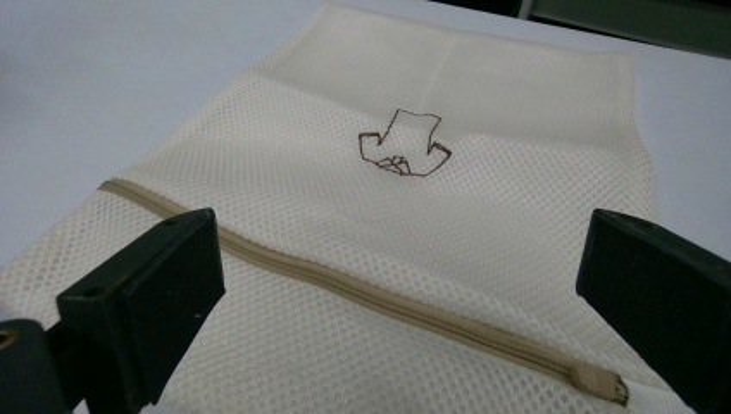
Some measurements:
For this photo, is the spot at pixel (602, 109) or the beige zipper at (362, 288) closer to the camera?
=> beige zipper at (362, 288)
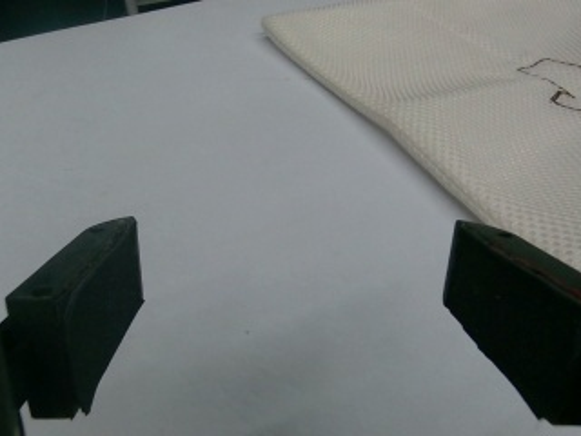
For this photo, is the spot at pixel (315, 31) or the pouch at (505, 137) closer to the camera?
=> pouch at (505, 137)
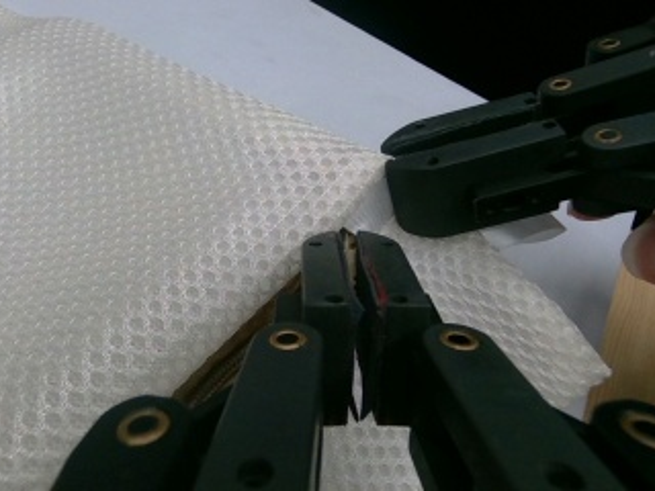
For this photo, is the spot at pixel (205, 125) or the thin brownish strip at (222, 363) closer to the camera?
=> thin brownish strip at (222, 363)
